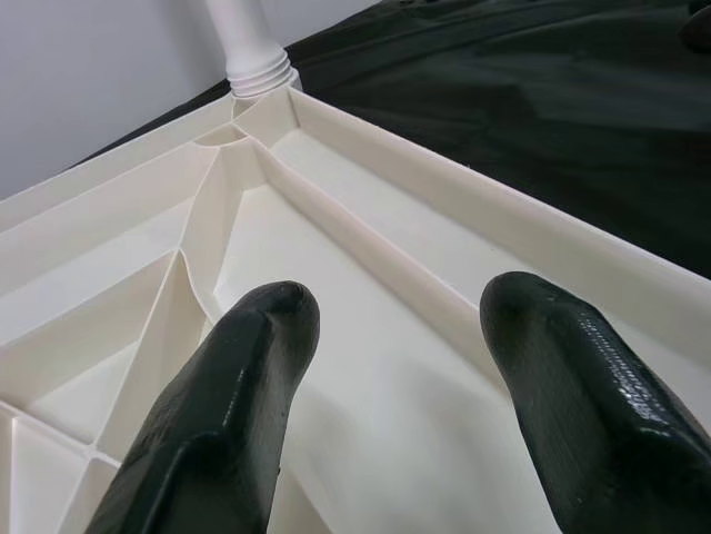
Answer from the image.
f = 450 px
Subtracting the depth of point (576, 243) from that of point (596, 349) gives -8.4cm.
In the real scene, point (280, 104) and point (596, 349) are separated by 27.6cm, point to point.
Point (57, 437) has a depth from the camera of 15.3cm.
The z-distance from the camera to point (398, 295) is 17.3cm.
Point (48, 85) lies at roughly 36.7cm from the camera.
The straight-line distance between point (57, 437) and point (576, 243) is 19.1cm.
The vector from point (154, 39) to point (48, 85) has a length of 10.1cm.
